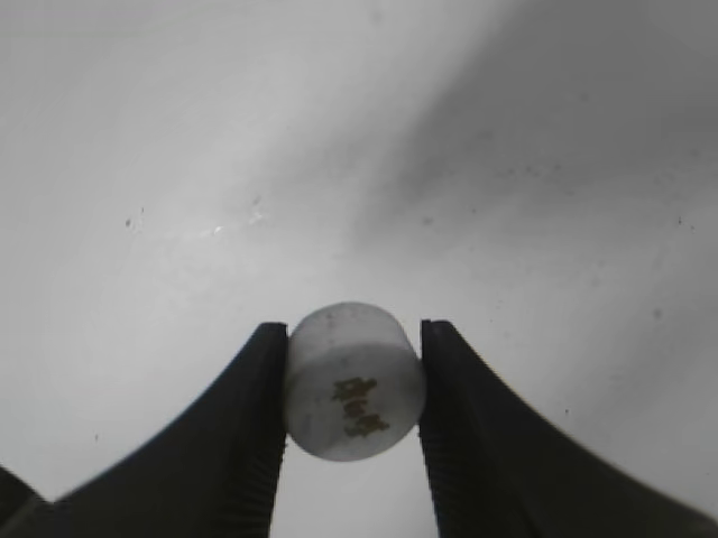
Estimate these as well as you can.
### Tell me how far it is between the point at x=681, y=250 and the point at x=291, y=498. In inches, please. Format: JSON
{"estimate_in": 6.3}

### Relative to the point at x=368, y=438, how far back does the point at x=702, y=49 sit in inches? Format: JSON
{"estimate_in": 1.0}

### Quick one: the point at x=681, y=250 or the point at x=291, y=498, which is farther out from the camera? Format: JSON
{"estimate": "point at x=291, y=498"}

